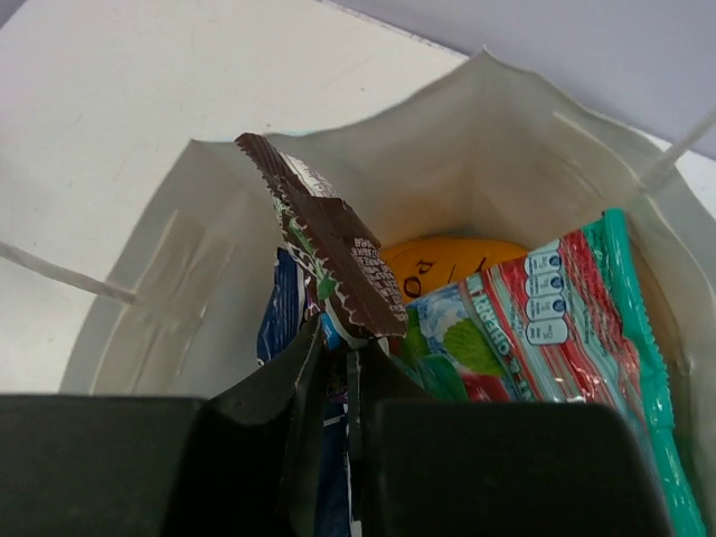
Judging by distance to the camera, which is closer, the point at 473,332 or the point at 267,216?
the point at 473,332

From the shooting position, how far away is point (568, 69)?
403 mm

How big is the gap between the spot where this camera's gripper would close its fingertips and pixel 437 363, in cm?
4.4

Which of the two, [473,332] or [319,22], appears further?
[319,22]

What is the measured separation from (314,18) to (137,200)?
0.30 metres

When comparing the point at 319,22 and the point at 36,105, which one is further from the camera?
the point at 36,105

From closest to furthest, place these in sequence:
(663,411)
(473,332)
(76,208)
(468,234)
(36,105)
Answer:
1. (663,411)
2. (473,332)
3. (468,234)
4. (76,208)
5. (36,105)

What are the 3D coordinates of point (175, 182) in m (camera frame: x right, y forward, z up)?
(-0.067, 0.160, 0.034)

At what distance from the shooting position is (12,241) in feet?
1.72

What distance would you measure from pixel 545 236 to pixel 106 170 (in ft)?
1.70

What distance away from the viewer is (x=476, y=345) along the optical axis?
6.10 inches

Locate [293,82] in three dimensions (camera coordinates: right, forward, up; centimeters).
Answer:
(-7.4, 50.0, 22.1)

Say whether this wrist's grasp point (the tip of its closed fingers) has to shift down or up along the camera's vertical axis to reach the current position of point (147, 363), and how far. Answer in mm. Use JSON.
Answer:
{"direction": "down", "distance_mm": 19}

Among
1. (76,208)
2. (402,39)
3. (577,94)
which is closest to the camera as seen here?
(577,94)

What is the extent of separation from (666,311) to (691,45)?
29.6 centimetres

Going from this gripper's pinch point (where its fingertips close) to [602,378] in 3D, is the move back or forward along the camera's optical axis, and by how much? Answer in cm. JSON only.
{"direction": "back", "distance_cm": 2.1}

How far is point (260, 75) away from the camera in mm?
515

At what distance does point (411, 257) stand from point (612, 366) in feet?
0.41

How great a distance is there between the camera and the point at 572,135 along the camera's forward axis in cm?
14.3

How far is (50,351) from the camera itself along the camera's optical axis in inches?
18.29

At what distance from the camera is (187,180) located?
6.46 inches

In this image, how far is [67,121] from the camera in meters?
0.56

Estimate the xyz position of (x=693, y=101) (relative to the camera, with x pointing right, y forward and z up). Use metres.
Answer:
(0.272, 0.352, 0.141)

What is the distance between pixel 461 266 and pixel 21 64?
2.415 feet

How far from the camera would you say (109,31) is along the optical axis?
600mm

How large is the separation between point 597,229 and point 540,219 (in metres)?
0.05

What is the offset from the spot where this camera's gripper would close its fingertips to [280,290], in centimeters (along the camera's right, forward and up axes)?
(-2.8, 4.1, 1.0)
